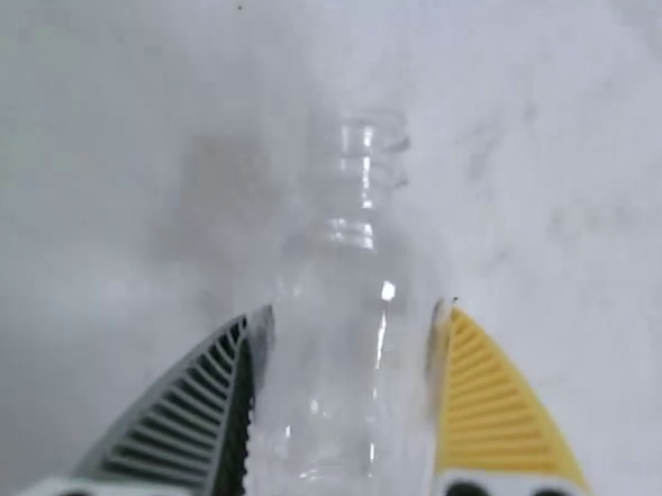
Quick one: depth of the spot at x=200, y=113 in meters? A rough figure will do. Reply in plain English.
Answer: Approximately 0.13 metres.
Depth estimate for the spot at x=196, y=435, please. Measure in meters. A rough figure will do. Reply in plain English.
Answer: The camera is 0.09 metres from the spot at x=196, y=435.
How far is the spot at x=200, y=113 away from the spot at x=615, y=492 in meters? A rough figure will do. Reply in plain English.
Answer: I'd say 0.16 metres.
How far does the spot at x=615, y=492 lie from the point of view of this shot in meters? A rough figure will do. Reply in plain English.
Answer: About 0.15 metres.
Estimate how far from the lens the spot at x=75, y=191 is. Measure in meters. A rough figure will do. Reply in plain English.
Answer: The camera is 0.13 metres from the spot at x=75, y=191.
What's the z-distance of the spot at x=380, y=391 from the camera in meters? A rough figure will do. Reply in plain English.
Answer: I'd say 0.14 metres.
